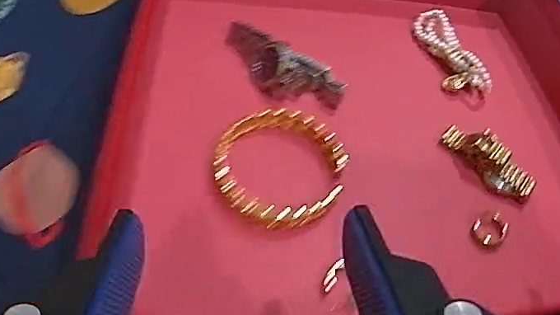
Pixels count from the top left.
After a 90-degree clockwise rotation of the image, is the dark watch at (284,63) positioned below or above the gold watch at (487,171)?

above

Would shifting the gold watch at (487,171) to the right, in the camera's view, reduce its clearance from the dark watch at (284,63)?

no

